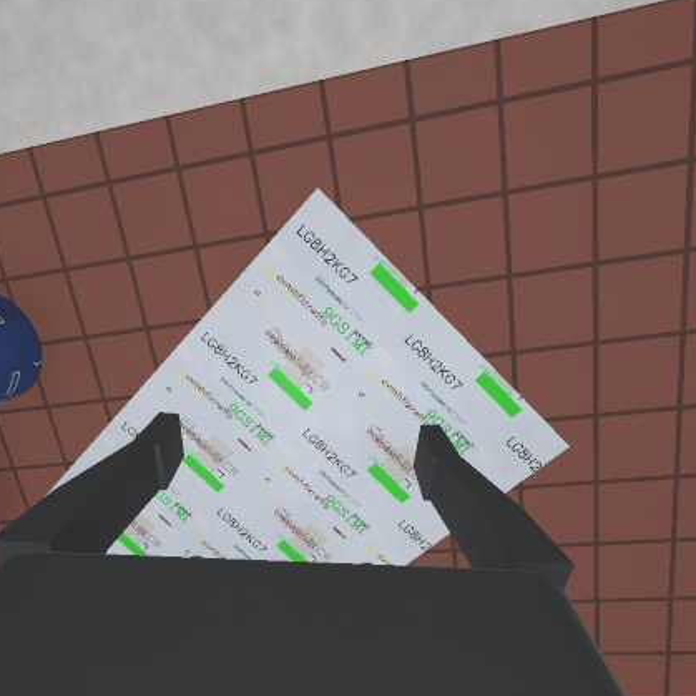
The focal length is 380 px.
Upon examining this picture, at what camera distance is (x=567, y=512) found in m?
0.245

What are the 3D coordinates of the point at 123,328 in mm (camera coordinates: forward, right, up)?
(233, -143, 12)

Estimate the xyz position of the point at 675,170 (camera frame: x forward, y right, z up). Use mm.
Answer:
(199, 161, 87)

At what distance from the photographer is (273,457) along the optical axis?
248 mm

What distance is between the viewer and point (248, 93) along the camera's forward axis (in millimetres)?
782

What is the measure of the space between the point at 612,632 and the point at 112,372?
37.2 cm

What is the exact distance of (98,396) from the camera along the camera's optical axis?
0.245 metres

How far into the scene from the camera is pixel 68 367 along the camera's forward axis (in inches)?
9.50

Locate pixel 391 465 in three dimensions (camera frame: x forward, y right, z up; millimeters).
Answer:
(244, 26, -76)

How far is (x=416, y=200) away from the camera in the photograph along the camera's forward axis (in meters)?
0.208

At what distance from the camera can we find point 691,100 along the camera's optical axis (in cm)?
19.2

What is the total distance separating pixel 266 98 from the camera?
0.200 metres

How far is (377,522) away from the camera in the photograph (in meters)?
0.254
